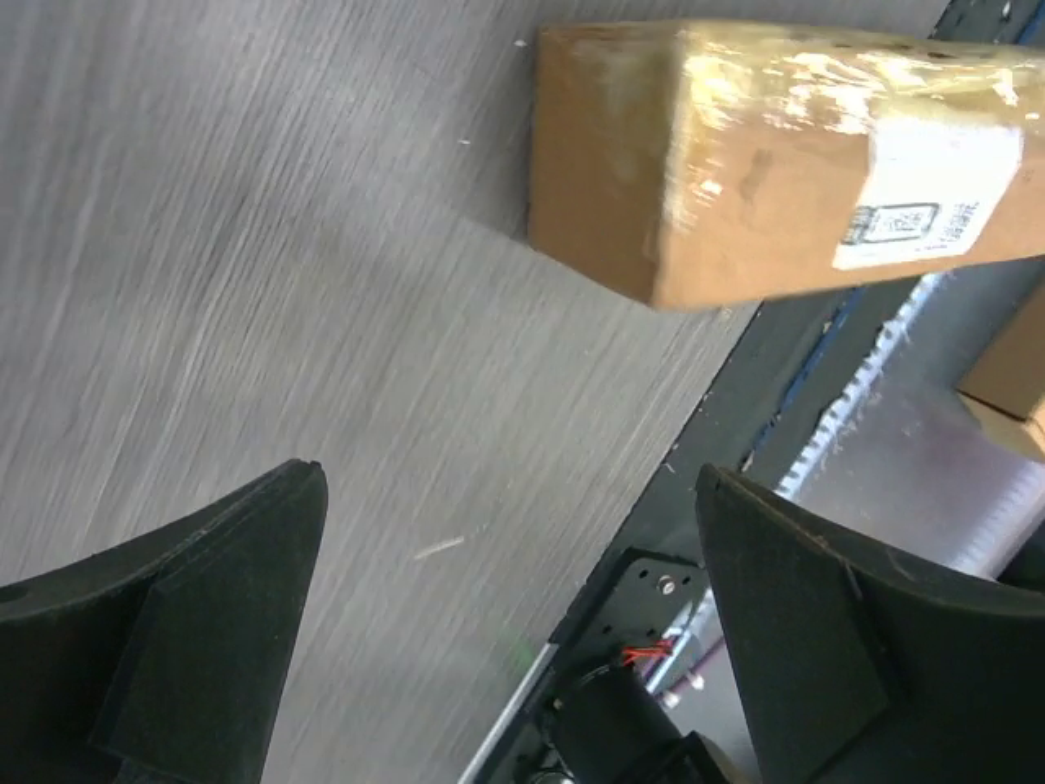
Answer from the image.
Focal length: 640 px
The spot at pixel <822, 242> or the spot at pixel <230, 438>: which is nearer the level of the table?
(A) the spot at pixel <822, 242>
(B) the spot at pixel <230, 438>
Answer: (B)
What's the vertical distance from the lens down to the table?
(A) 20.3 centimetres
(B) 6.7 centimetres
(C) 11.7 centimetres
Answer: (A)
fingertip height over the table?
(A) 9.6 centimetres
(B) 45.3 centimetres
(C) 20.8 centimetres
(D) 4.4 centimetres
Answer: (A)
